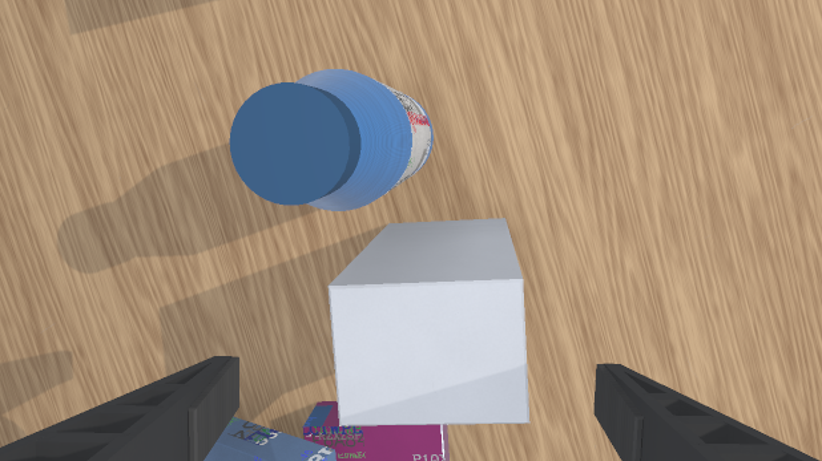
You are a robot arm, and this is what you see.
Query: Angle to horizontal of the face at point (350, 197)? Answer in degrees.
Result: 71°
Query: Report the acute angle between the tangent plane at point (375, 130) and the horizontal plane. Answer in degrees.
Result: 71°
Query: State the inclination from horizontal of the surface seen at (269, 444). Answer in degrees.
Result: 90°
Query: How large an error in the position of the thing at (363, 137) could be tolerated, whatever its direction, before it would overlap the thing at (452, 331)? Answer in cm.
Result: 2.1 cm
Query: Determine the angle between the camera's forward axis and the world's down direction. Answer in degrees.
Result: 13°
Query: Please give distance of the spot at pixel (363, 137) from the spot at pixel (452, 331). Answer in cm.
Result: 6.4 cm
